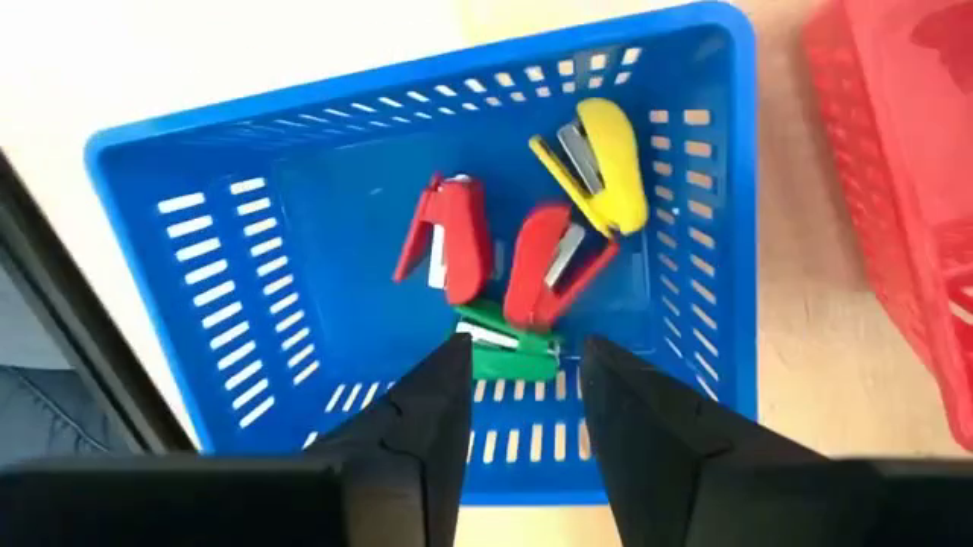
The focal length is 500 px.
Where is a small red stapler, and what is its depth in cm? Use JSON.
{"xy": [538, 301], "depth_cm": 15.7}
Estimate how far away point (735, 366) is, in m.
0.111
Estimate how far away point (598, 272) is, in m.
0.164
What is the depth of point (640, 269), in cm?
16.2
